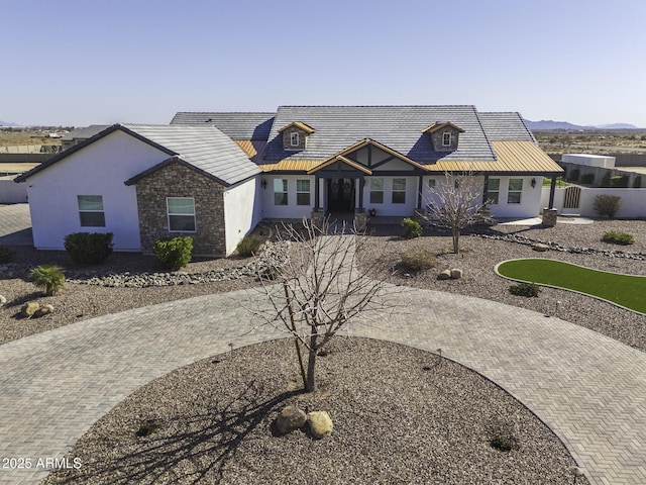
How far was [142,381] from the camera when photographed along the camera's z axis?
10.2 meters

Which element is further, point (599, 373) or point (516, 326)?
point (516, 326)

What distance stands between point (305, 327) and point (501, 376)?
5.27 meters

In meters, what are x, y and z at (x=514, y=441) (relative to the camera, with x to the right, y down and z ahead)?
(3.44, 3.57, 8.24)

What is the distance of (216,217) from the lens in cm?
1927

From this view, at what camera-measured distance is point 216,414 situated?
8.85 metres

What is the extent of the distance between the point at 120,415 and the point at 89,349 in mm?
3629

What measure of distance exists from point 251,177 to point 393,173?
8.08 meters

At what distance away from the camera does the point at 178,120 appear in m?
33.4

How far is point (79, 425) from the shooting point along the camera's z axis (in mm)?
8711

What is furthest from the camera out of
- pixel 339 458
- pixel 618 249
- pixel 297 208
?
pixel 297 208

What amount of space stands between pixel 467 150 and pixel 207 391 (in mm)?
23158

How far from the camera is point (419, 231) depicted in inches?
914

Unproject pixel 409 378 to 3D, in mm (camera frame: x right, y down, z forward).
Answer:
(1934, 3043, 10258)

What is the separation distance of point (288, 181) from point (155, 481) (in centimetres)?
2086

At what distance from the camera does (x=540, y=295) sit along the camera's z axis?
15555 millimetres

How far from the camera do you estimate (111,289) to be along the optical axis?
1609cm

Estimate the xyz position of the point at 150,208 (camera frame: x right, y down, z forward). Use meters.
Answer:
(-7.27, -1.43, 19.33)

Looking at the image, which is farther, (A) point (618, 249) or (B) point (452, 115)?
(B) point (452, 115)

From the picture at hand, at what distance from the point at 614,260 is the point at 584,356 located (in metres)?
10.3

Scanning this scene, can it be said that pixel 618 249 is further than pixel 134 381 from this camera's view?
Yes

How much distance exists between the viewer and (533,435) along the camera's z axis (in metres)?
8.42

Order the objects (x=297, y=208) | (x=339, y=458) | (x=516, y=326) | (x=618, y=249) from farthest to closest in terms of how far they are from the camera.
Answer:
1. (x=297, y=208)
2. (x=618, y=249)
3. (x=516, y=326)
4. (x=339, y=458)
